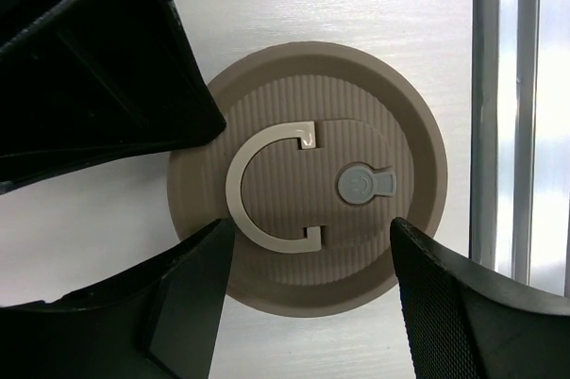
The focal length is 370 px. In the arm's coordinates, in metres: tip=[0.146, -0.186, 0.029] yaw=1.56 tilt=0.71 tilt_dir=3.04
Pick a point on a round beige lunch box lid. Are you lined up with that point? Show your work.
Round beige lunch box lid: pixel (346, 71)
Going straight down, the gripper lands at: (308, 225)
Gap right in the image ≈ 0.015 m
Gap up in the image ≈ 0.062 m
Image right, in the arm's axes = (cos(yaw), sin(yaw)) = (cos(1.56), sin(1.56)) = (0.011, 1.000)
Image up, in the arm's axes = (-sin(yaw), cos(yaw)) = (-1.000, 0.011)
Move = gap right · image right + gap up · image up = 0.015 · (0.011, 1.000) + 0.062 · (-1.000, 0.011) = (-0.062, 0.016) m
New position = tip + move = (0.146, -0.186) + (-0.062, 0.016) = (0.084, -0.170) m
Length of the move = √((-0.062)² + 0.016²) = 0.064 m
Lined up (within 0.02 m)? 0.064 ≥ 0.02, so no
